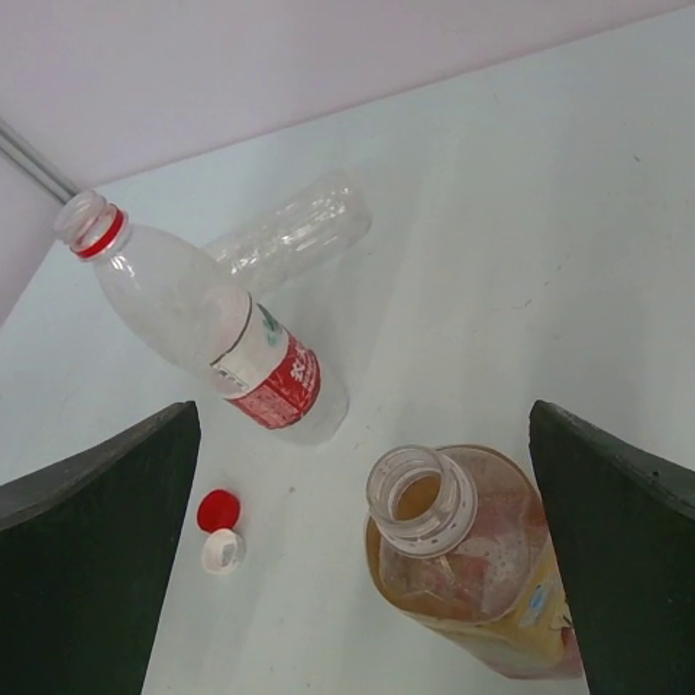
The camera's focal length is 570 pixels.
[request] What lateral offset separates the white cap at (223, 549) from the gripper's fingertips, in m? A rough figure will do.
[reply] left: 0.10 meters
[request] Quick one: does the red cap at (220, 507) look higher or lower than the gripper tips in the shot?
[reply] lower
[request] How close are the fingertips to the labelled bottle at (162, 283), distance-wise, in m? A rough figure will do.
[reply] 0.19 meters
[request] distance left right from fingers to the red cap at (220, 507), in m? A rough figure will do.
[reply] left: 0.11 meters
